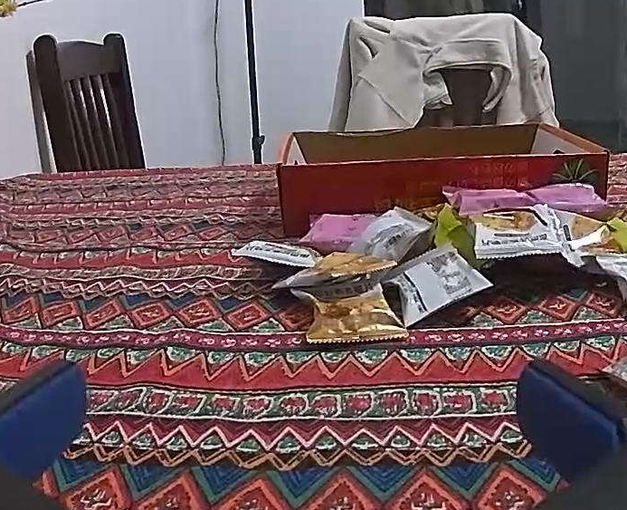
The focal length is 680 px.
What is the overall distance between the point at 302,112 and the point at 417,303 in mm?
1809

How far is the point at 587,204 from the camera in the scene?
0.552 m

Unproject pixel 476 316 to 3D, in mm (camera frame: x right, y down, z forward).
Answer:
(111, 43, 453)

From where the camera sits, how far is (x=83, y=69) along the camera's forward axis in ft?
4.121

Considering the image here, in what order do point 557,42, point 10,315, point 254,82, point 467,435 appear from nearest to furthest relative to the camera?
point 467,435
point 10,315
point 254,82
point 557,42

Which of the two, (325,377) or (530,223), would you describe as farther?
(530,223)

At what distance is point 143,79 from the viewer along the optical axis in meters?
1.604

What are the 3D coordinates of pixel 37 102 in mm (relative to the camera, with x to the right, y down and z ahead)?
(-492, -265, 1112)

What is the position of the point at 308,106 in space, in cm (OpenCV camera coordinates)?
(-1.5, -48.6, 218.7)

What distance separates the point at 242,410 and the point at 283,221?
0.314 meters

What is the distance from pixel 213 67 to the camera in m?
2.105

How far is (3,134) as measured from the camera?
1.002m

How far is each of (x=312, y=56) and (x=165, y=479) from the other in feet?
6.552

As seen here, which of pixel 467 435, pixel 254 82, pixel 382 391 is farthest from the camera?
pixel 254 82

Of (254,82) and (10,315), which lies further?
(254,82)

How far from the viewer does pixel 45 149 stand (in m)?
1.152

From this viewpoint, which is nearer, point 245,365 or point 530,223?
point 245,365

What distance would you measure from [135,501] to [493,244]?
30.5 centimetres

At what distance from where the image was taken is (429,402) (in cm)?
35.0

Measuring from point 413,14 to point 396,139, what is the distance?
1.709 meters

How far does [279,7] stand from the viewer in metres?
2.095

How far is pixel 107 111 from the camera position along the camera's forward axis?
4.520ft

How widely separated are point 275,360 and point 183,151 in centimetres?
156.1
